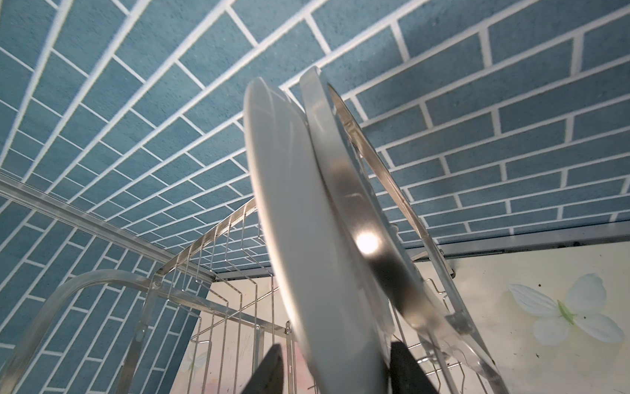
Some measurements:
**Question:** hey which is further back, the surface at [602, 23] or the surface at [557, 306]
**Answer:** The surface at [557, 306], I'd say.

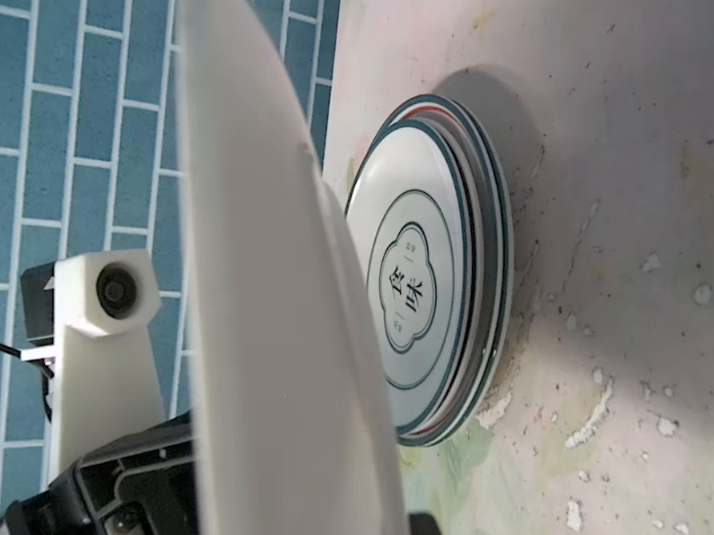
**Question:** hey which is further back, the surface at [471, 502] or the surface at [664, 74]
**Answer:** The surface at [471, 502], I'd say.

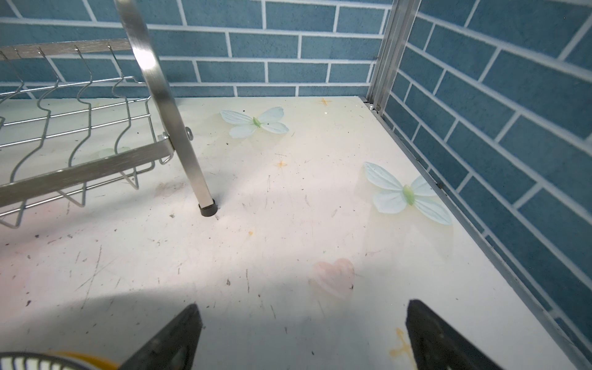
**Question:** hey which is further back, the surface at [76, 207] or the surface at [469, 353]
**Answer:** The surface at [76, 207], I'd say.

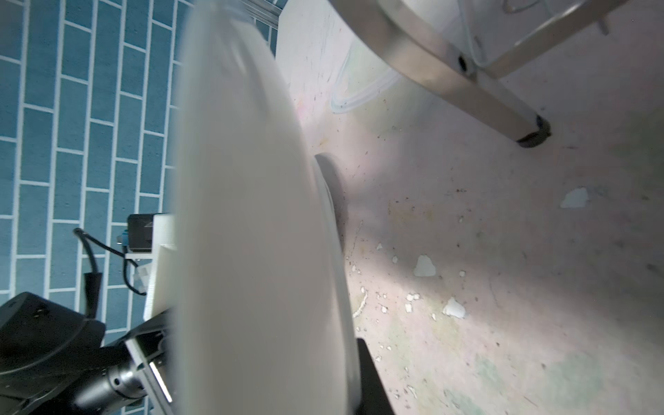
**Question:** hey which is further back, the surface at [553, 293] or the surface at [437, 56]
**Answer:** The surface at [553, 293], I'd say.

